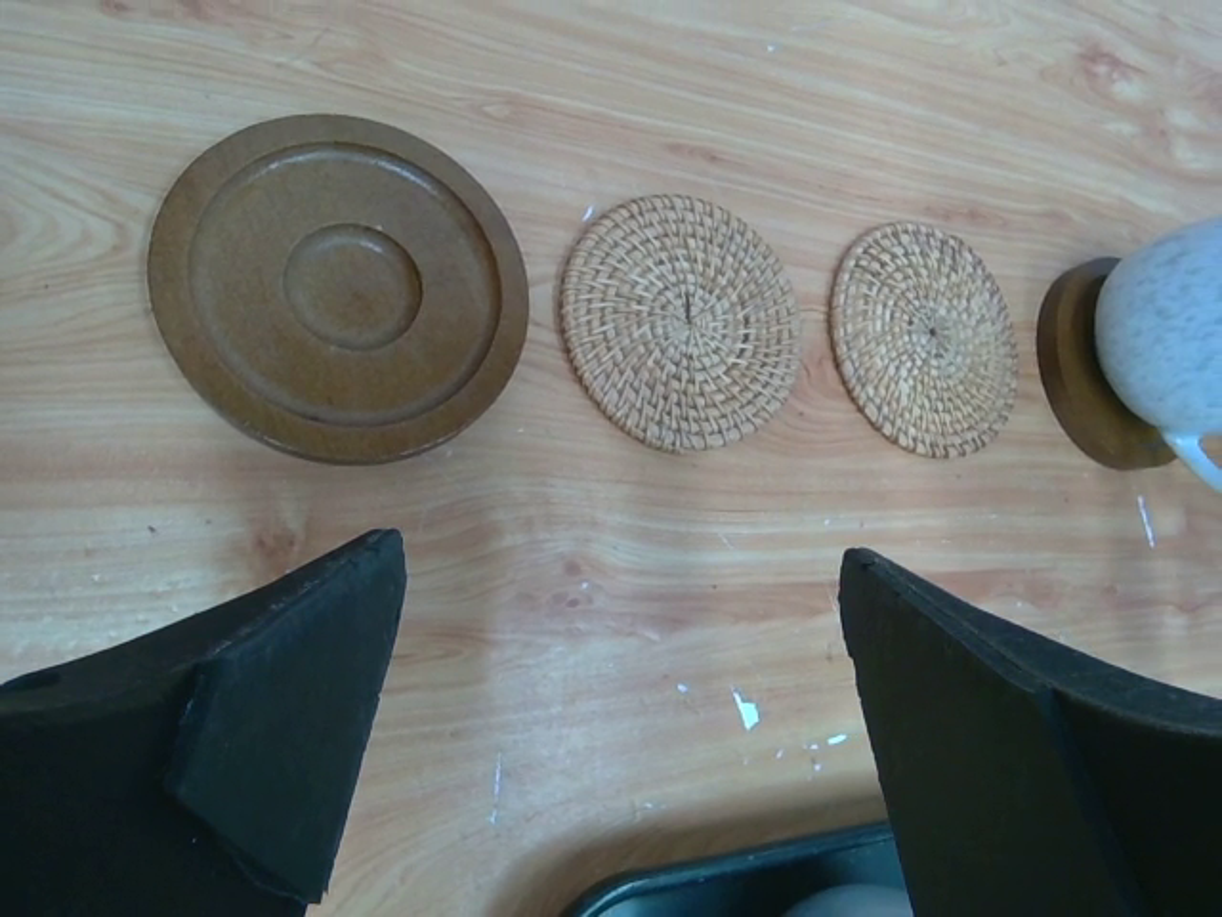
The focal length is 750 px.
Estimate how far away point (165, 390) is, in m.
0.211
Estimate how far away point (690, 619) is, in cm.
26.6
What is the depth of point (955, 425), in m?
0.325
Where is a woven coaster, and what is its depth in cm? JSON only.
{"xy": [676, 297], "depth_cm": 27.7}
